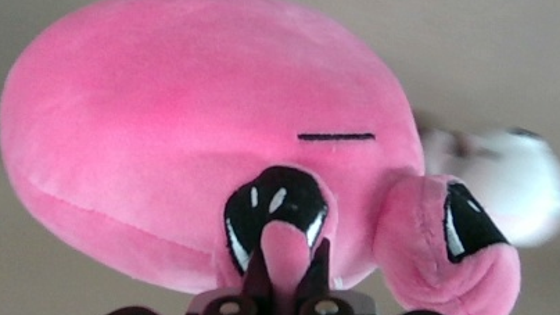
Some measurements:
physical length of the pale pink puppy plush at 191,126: 6.0 inches.
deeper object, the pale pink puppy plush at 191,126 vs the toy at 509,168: The toy.
